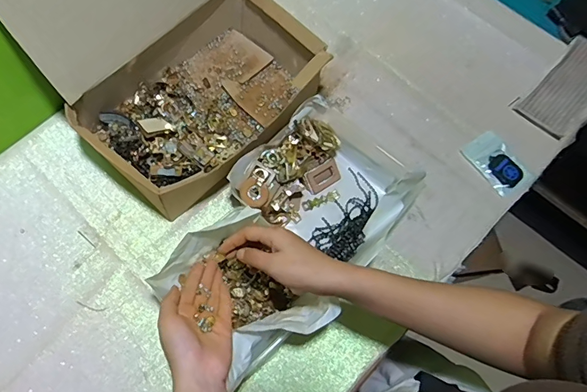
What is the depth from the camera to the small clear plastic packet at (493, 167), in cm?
64.7
